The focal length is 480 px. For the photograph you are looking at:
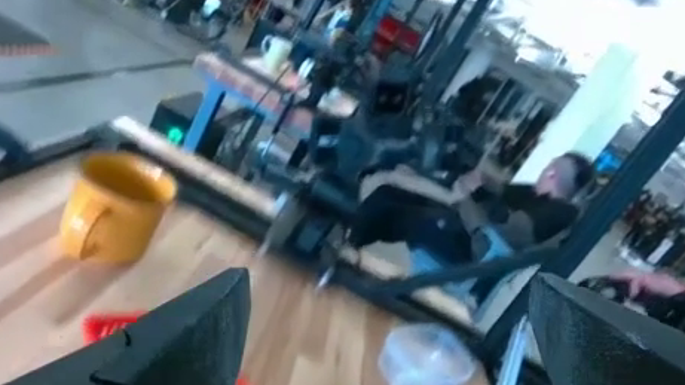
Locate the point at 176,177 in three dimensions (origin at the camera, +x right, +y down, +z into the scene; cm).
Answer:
(-27.3, -2.4, 79.8)

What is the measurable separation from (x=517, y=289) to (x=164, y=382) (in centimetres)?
83.0

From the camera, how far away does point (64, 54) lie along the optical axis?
331.7 centimetres

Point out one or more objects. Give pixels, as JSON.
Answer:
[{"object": "bin", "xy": [110, 330]}]

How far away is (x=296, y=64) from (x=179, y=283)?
1.708m

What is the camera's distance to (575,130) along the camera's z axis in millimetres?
3715

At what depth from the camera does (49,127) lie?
2.478m

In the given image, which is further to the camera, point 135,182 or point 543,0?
point 543,0

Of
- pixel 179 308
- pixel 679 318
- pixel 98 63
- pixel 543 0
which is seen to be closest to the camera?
pixel 179 308

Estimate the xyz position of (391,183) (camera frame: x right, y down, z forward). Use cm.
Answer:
(7.6, -1.3, 74.7)

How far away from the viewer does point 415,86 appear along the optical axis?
23.17 inches

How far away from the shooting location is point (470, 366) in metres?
0.681

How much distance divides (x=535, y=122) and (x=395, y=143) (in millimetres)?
3968

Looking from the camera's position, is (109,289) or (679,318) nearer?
(109,289)

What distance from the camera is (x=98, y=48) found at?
368.1 cm

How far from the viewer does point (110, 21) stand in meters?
4.284

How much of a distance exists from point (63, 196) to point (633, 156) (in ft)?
2.565

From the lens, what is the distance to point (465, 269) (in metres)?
0.783
